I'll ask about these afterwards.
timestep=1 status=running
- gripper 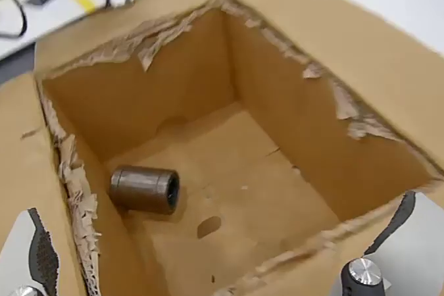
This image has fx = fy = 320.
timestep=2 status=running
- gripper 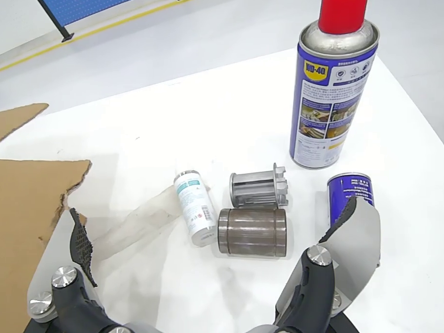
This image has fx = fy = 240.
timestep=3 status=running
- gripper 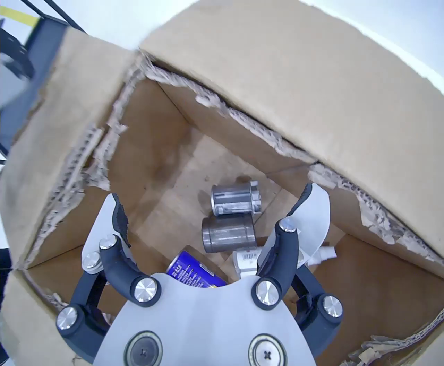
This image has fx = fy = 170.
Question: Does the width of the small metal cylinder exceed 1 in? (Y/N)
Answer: Y.

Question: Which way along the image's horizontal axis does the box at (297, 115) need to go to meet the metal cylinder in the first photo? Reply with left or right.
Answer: left

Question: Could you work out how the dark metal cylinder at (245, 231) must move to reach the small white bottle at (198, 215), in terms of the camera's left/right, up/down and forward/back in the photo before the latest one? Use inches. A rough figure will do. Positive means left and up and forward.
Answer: 2, 1, 1

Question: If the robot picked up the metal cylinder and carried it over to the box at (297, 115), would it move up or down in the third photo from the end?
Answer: up

